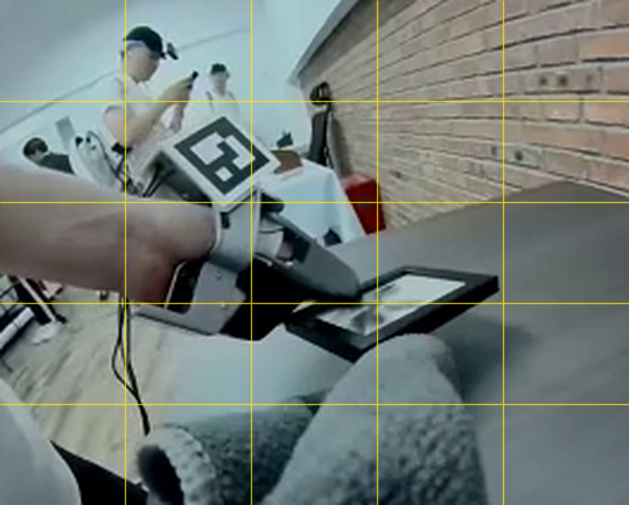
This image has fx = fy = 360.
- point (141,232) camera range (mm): 237
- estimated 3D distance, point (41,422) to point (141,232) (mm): 2313
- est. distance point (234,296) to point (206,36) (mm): 4153
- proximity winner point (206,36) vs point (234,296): point (234,296)
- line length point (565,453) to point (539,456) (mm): 19
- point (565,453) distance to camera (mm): 186
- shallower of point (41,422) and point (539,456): point (539,456)
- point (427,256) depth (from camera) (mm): 534
